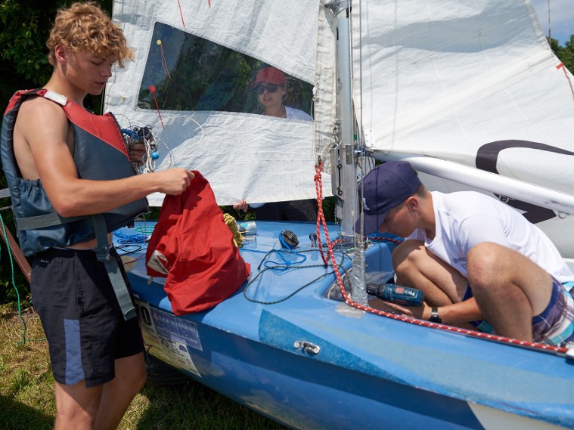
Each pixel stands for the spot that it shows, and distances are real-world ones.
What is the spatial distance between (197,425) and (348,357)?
1217mm

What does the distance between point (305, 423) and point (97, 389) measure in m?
0.69

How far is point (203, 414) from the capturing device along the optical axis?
2316 mm

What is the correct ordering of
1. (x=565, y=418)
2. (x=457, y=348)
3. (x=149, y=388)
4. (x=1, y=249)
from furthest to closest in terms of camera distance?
(x=1, y=249), (x=149, y=388), (x=457, y=348), (x=565, y=418)

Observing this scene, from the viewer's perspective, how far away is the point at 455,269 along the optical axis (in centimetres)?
184

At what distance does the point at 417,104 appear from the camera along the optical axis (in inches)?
87.5

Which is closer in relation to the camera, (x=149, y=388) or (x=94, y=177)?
(x=94, y=177)

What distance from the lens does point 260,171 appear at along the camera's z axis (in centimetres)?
287

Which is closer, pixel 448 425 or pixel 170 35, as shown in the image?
pixel 448 425

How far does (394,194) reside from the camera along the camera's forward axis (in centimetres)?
174

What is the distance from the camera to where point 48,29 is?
3.56 m

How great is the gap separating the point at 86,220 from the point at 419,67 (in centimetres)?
159

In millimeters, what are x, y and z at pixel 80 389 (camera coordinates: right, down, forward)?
(-647, 547, 1508)

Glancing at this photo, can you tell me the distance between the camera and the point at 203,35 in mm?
2621

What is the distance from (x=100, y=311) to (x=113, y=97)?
1.54 metres

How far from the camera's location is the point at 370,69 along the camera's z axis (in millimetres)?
2156

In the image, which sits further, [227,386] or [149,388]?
[149,388]

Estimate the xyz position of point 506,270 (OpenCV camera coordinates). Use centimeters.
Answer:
(65, 17, 144)

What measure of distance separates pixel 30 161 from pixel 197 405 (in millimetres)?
1500

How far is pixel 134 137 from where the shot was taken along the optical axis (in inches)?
81.8

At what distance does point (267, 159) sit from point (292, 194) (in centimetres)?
27

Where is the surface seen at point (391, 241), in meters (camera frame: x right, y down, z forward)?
(0.52, 0.13, 2.40)

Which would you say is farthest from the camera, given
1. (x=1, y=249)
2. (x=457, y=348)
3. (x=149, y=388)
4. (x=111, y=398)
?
(x=1, y=249)
